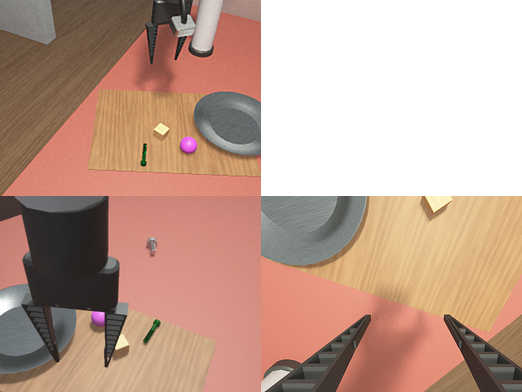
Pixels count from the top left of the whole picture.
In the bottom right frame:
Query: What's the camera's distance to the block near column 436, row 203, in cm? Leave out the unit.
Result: 22
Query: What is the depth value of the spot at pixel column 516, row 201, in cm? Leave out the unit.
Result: 23
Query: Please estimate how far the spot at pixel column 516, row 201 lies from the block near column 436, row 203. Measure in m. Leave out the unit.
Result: 0.13
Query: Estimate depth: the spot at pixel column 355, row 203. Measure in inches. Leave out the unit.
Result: 9
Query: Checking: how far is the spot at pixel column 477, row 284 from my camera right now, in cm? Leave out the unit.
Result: 27
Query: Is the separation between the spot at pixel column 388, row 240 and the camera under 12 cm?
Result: no
